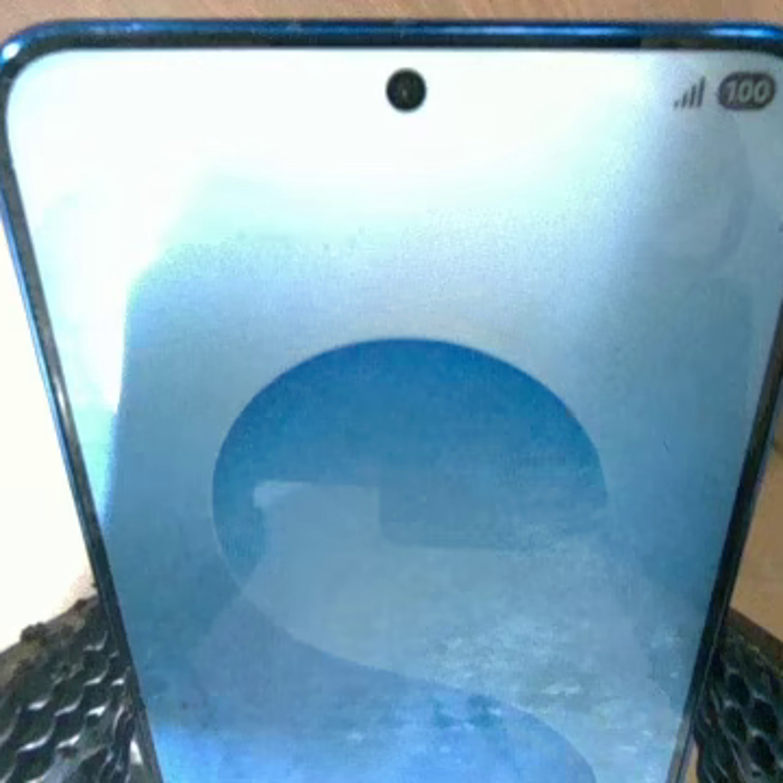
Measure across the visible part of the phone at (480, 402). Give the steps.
True span ≈ 7.4 cm
Edges: (53, 402), (777, 402)
Span in pixels = 777 - 53 = 724 px
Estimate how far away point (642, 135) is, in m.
0.061
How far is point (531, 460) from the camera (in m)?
0.075
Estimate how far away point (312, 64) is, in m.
0.060
